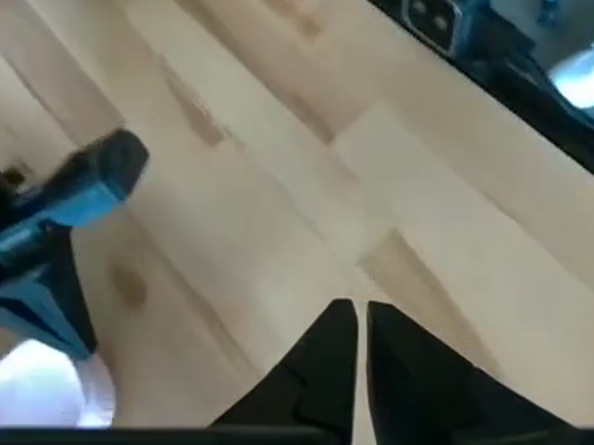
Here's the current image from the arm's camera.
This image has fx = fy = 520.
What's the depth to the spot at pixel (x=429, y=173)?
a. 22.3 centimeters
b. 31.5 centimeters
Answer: b.
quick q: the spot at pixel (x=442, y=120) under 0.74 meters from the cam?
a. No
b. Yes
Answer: b.
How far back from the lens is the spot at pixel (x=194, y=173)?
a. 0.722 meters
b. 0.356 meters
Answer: b.
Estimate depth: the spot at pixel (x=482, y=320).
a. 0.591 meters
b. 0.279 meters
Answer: b.
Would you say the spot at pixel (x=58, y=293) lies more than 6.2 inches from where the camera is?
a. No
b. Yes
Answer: b.
